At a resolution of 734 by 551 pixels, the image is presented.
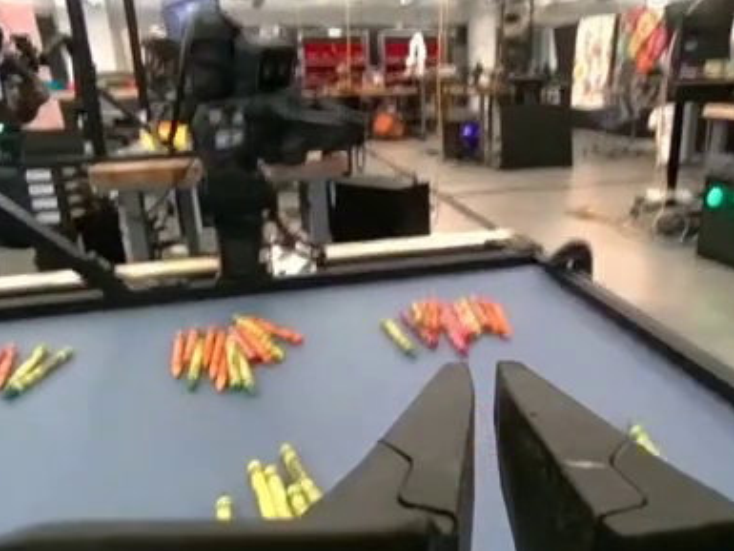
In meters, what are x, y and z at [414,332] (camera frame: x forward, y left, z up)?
(0.610, -0.048, -0.056)

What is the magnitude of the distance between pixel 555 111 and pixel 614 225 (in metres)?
1.803

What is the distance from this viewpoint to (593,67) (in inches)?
205.31

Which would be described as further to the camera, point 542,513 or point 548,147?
point 548,147

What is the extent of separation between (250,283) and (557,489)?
2.270ft

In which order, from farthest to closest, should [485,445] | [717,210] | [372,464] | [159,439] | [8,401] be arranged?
[717,210] → [8,401] → [159,439] → [485,445] → [372,464]

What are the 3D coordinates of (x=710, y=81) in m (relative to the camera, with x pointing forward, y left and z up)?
(3.818, -2.195, 1.245)

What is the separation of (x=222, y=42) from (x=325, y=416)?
14.63 inches

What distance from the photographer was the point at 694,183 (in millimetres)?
4303

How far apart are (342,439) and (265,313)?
270 mm

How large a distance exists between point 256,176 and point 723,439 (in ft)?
1.713

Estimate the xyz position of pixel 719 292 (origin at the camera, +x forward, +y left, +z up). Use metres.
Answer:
(3.026, -1.805, -0.086)

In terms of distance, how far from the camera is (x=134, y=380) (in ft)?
1.800

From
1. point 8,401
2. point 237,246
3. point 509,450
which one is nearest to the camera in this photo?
point 509,450

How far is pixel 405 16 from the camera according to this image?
211.28 inches

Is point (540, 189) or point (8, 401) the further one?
point (540, 189)

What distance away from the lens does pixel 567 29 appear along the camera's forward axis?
5.315 metres

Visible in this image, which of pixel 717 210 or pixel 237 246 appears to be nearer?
pixel 237 246

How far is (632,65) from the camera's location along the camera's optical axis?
5.003 m

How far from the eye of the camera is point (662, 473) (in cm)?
6.4

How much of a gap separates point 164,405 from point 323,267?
12.52 inches

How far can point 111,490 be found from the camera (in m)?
0.402

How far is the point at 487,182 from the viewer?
5.474 metres
